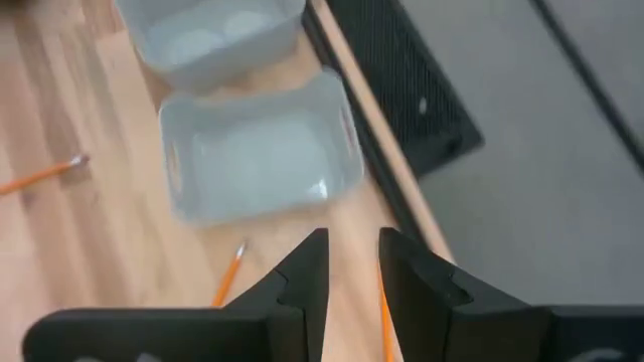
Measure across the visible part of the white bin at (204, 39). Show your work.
Physical size ≈ 18.4 cm
Edge pixels: (136, 45), (293, 45)
Apparent size = 293 - 136 = 157 px
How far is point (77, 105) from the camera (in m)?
0.41
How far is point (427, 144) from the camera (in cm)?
136.0
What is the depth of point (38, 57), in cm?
42.0
